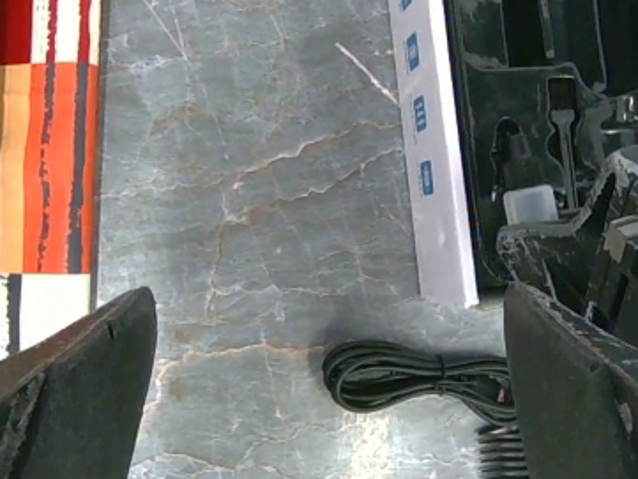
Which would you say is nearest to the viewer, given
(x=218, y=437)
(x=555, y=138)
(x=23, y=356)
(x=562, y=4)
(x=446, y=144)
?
(x=23, y=356)

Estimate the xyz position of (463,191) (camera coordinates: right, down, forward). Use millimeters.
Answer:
(62, -20, 295)

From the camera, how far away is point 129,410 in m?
0.132

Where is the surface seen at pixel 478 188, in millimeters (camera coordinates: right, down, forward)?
(69, -22, 299)

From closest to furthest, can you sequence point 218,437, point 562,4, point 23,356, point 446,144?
point 23,356, point 446,144, point 218,437, point 562,4

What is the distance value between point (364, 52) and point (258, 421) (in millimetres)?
189

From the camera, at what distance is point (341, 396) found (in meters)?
0.325

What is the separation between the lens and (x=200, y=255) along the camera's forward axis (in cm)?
32.9

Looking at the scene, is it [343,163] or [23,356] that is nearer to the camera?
[23,356]

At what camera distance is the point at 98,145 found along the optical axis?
0.312 meters

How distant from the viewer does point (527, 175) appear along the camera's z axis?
0.994ft

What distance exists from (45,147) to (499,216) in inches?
7.83

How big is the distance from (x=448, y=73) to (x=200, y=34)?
4.78 inches

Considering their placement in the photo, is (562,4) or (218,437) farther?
(562,4)

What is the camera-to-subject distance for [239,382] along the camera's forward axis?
332 millimetres

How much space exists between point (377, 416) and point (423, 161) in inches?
5.03

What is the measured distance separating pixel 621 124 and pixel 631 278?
0.625 feet

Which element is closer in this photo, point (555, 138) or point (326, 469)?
point (555, 138)

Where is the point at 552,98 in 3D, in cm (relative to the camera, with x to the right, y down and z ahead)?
(10.6, -6.4, 30.9)

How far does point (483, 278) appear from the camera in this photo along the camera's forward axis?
299mm

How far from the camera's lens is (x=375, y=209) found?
1.137 feet

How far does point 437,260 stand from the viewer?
1.036 feet

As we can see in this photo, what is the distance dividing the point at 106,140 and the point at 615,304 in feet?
0.761
